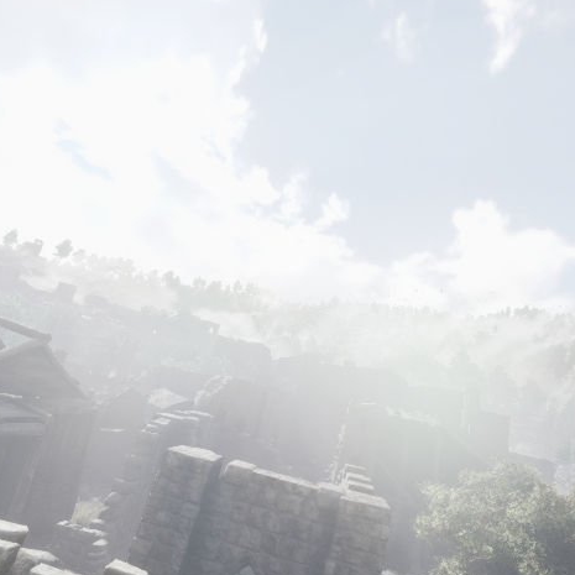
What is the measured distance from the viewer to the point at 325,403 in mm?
45162

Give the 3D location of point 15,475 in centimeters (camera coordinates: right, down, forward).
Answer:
(-1171, 831, 1873)

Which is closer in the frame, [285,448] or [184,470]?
[184,470]

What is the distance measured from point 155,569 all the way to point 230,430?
20003 mm

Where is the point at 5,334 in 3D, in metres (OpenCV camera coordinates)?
(-35.37, 6.24, 54.70)

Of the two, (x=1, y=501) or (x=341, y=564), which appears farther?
(x=1, y=501)

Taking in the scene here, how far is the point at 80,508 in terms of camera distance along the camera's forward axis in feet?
71.8

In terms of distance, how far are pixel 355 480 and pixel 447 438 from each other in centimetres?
2127

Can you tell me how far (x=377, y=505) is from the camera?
32.1ft

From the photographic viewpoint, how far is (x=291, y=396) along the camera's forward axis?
142 feet

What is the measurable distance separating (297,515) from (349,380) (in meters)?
35.7

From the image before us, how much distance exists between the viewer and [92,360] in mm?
62220

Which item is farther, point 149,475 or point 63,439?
point 63,439

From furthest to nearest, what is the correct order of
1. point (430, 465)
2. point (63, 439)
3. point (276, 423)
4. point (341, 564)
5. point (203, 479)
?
point (276, 423)
point (430, 465)
point (63, 439)
point (203, 479)
point (341, 564)

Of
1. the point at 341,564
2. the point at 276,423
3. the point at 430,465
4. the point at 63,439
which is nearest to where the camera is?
the point at 341,564

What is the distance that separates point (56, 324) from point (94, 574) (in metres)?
66.9

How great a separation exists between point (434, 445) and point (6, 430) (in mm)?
25084

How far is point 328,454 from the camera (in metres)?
42.9

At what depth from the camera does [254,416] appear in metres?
35.5

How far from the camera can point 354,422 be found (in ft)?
95.6

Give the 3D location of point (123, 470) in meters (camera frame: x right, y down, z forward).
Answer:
(-6.97, 8.03, 18.06)

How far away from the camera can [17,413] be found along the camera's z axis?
55.6 ft

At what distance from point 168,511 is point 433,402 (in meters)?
46.5
